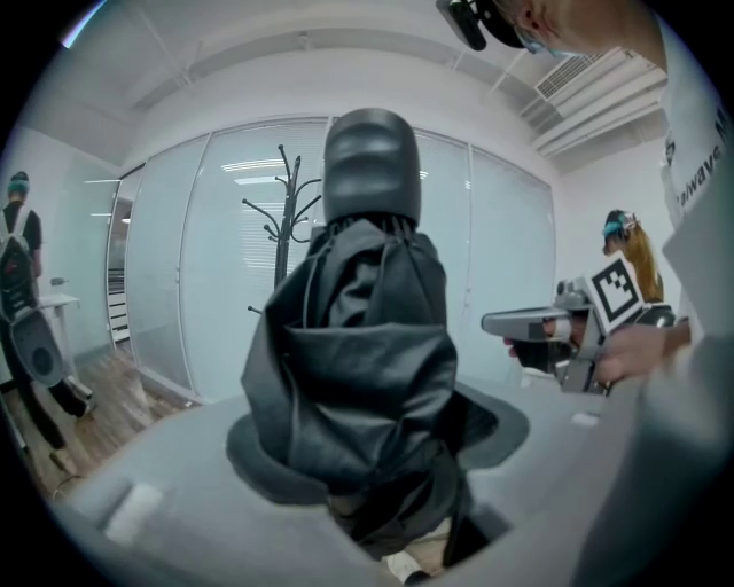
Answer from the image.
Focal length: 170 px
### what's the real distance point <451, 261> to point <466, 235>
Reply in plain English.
The estimated distance from point <466, 235> to point <451, 261> is 0.27 meters.

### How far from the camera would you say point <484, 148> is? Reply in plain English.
The range from the camera to point <484, 148> is 1.22 meters.

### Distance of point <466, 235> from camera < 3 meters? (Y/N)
Y

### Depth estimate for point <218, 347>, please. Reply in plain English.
The z-distance from the camera to point <218, 347> is 1.11 meters.

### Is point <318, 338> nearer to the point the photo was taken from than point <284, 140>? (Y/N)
Y

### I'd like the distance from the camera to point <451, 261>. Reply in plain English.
Point <451, 261> lies at roughly 1.26 meters from the camera.

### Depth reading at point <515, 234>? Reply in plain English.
In camera coordinates, point <515, 234> has a depth of 1.31 meters.

